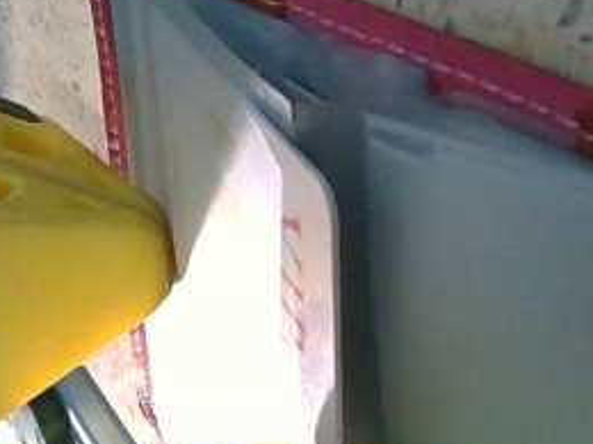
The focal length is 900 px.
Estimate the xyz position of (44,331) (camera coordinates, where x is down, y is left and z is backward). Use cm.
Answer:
(1.5, 3.5, -12.7)

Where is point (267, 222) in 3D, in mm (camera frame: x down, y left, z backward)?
(0, 3, -100)

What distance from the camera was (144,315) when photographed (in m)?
0.139

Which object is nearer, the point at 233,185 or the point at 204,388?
the point at 233,185

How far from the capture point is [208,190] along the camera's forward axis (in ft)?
0.388

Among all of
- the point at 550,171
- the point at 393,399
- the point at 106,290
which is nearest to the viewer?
the point at 550,171

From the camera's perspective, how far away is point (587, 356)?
69 millimetres

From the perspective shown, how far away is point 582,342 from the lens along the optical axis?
0.227 feet

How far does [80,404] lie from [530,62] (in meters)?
0.262

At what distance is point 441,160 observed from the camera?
0.247 ft

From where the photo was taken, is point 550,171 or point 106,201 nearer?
point 550,171

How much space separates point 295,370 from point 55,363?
4.3 centimetres

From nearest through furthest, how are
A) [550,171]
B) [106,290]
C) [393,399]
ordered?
[550,171], [393,399], [106,290]

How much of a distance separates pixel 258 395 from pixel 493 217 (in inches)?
2.26

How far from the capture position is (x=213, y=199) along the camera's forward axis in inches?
4.60

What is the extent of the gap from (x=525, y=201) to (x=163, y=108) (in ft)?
0.231

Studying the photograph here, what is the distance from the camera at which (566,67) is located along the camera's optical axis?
69 mm

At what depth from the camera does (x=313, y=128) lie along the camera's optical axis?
3.41 inches

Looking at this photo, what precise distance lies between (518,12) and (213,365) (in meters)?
0.082

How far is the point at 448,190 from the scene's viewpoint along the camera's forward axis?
7.6cm

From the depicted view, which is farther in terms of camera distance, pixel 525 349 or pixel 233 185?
pixel 233 185

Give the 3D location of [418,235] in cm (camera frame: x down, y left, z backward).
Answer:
(0.1, -1.1, -8.1)
